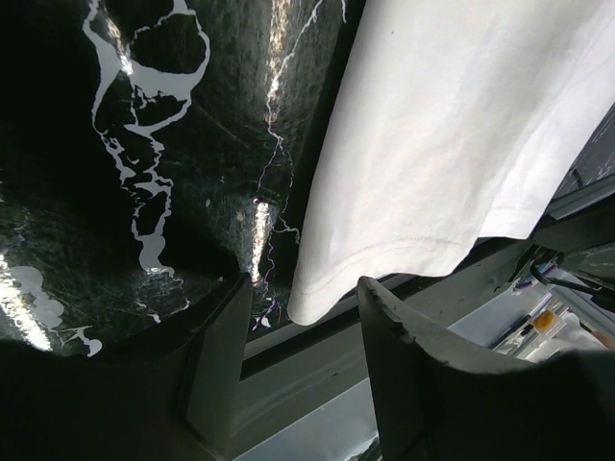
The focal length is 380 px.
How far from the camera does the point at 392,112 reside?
13.2cm

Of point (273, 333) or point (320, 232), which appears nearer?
point (320, 232)

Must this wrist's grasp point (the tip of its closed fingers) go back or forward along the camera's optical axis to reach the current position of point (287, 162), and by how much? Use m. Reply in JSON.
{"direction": "back", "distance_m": 0.022}

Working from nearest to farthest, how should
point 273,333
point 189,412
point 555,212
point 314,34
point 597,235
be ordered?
point 189,412 → point 314,34 → point 273,333 → point 597,235 → point 555,212

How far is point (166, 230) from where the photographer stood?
0.116 m

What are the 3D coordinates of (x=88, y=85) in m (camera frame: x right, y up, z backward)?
(-0.047, 0.032, -0.079)

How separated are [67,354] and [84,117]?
86 mm

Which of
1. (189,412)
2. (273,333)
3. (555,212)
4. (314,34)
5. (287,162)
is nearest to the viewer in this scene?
(189,412)

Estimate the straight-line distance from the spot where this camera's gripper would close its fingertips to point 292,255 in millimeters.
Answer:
19

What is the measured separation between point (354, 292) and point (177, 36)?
0.177 metres

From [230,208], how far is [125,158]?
3.9 cm

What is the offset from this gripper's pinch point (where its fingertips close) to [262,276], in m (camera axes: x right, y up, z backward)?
(-0.018, 0.001, -0.012)

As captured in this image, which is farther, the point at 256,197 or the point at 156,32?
the point at 256,197

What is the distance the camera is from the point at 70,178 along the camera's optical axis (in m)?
0.090

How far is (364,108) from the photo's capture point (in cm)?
11.9

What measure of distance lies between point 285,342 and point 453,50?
0.568ft

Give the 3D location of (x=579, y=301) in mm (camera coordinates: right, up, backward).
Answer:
(536, -133, -733)

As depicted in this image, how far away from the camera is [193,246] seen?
127 mm

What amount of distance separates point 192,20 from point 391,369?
94mm

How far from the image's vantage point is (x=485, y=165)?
17.5cm

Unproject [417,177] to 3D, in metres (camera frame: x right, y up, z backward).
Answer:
(0.049, 0.026, -0.169)

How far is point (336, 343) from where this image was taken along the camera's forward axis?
0.862 feet

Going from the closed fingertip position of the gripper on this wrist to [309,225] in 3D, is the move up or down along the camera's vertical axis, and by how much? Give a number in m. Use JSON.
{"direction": "up", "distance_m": 0.023}

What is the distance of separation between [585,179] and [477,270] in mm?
153

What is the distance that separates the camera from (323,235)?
0.146m

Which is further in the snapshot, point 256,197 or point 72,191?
point 256,197

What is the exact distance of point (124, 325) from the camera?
0.133m
